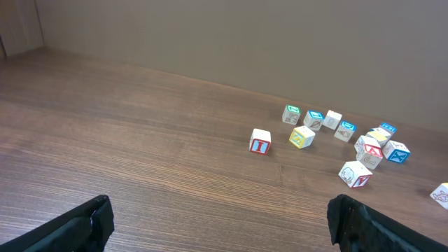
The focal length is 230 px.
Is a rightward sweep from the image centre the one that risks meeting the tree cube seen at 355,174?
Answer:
yes
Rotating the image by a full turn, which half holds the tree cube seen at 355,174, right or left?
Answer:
right
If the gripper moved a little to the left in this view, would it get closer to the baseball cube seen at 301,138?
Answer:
no
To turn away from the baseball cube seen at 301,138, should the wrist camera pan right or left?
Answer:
left
